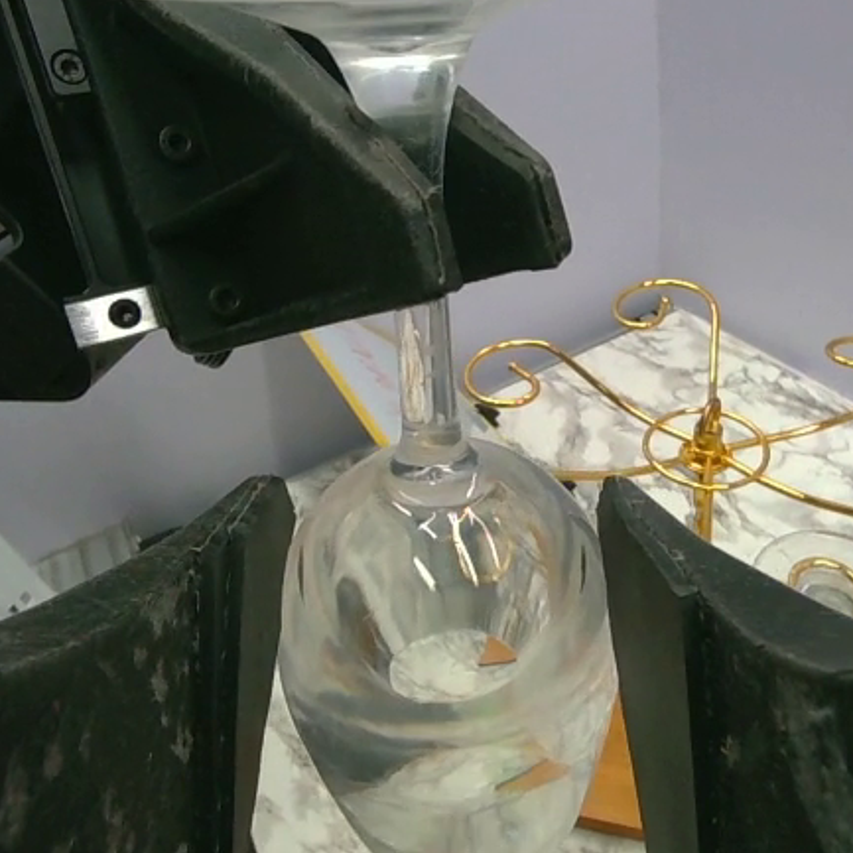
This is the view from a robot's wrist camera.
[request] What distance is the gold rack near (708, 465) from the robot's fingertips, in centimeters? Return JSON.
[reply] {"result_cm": 24.2}
